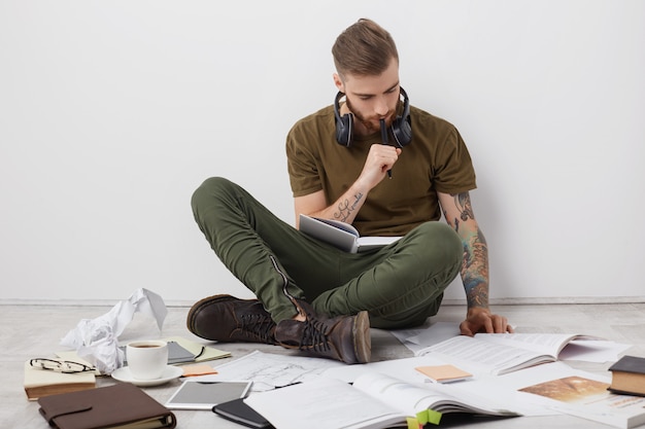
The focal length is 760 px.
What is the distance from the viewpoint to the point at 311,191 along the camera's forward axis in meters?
2.42

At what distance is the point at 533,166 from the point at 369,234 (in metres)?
0.70

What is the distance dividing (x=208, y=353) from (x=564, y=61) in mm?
1591

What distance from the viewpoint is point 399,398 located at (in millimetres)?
1393

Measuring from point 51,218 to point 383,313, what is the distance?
150 cm

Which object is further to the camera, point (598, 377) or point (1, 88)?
point (1, 88)

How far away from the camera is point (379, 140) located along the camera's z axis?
235cm

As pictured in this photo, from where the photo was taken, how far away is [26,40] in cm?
283

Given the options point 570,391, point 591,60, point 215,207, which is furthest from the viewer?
point 591,60

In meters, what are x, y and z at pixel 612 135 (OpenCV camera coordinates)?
(1.02, -0.28, 2.66)

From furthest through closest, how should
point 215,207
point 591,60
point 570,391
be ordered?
point 591,60, point 215,207, point 570,391

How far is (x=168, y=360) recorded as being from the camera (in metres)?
1.89

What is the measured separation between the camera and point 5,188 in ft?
9.46

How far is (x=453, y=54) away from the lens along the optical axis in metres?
2.67

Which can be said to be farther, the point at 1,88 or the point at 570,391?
the point at 1,88

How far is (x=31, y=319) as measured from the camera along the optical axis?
2604mm

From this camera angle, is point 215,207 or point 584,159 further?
point 584,159

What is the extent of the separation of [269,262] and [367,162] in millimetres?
441

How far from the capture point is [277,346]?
2.12m

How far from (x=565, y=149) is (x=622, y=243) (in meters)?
0.39

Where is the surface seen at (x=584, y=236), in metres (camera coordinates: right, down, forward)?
(0.93, 0.08, 2.69)

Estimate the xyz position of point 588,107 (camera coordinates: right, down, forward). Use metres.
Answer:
(0.93, -0.37, 2.65)

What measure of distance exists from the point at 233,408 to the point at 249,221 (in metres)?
0.81
